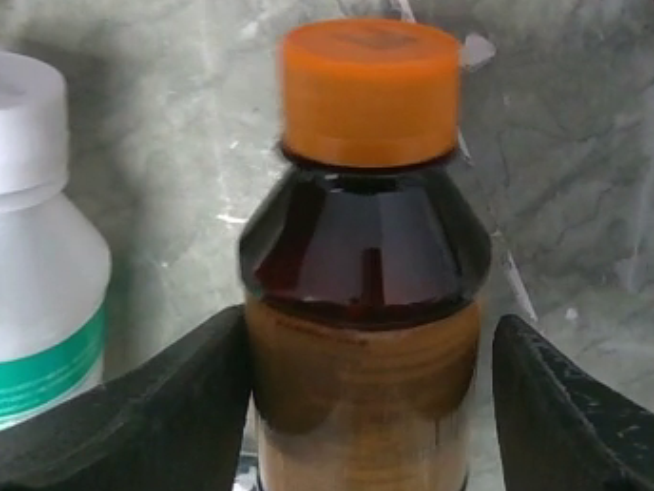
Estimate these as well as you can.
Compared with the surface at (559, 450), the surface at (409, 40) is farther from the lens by 29 mm.
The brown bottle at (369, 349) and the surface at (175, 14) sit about 75 mm from each other.
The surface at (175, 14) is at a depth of 145 mm.
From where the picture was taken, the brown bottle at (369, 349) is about 119 mm away.
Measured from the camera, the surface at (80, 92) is 158 mm away.
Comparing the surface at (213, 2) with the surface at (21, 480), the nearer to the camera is the surface at (21, 480).
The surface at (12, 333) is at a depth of 141 mm.
